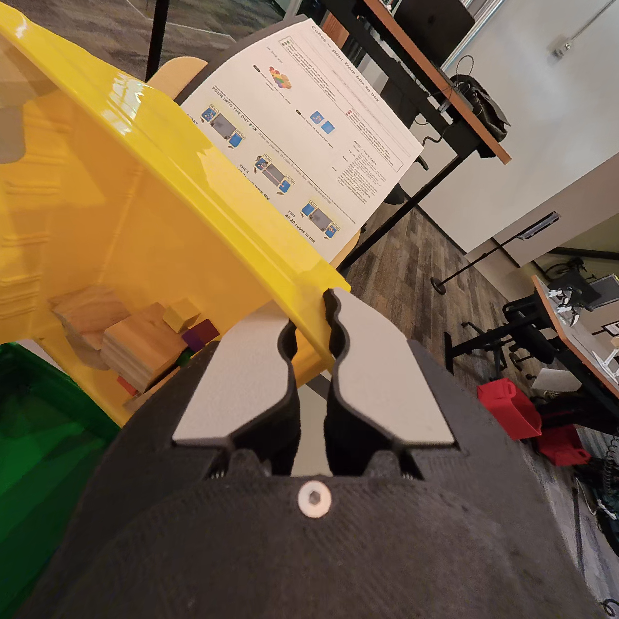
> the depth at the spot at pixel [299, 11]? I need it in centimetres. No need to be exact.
457 centimetres.
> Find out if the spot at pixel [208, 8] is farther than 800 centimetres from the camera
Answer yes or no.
No.
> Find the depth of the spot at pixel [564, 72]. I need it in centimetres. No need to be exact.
296 centimetres.
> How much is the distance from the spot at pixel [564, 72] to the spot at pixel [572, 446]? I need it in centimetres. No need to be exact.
389 centimetres.
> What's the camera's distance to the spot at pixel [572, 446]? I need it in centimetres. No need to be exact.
242 centimetres.
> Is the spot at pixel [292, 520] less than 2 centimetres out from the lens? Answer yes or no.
No.
